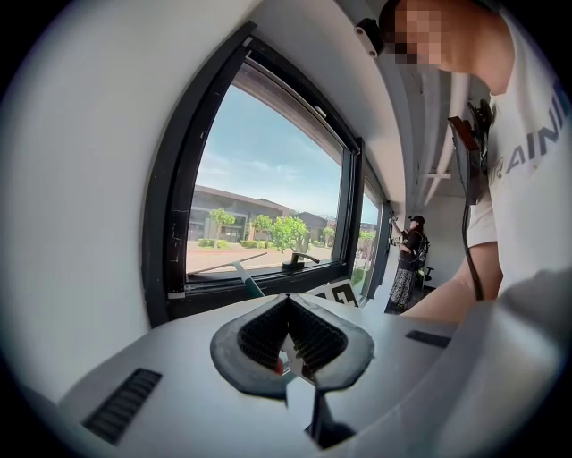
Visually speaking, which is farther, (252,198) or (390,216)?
(390,216)

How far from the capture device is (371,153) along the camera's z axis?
92.7 cm

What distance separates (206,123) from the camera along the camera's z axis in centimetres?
22.2

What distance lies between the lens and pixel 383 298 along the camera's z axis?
8.294ft

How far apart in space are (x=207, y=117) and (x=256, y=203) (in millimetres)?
304

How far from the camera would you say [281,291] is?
1.496 ft

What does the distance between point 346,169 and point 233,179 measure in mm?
724

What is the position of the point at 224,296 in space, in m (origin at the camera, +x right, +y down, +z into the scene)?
(-0.162, 0.178, 0.313)

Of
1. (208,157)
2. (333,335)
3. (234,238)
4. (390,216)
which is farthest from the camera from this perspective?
(390,216)

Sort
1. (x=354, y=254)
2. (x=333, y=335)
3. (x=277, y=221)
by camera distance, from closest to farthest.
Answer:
(x=333, y=335) < (x=277, y=221) < (x=354, y=254)

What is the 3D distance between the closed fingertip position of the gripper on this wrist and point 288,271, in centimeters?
40.9

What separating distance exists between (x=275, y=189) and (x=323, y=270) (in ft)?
1.43

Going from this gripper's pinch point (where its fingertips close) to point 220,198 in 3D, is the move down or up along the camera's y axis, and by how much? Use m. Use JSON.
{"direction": "up", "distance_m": 0.145}

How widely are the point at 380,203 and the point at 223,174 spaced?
2.35 m

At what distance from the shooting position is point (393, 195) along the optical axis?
1693 mm

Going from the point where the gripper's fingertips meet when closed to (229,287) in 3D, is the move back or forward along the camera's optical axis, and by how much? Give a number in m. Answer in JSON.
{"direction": "forward", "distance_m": 0.217}

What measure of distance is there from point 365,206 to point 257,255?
4.536ft

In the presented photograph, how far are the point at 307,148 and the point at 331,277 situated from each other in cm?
68.9

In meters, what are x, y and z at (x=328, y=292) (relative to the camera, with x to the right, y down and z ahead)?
(0.050, 0.077, 0.151)

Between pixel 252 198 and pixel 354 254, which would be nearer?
pixel 252 198

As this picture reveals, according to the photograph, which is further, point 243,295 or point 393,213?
point 393,213

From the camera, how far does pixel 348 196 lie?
2.593 ft

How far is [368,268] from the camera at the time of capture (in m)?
2.10

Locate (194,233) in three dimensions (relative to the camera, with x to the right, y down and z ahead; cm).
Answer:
(-26.2, 1.3, 34.0)

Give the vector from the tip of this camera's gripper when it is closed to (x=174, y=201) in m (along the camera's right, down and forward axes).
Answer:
(-0.220, -0.104, 0.101)

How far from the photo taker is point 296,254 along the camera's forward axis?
53.8cm

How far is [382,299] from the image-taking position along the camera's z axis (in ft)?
8.38
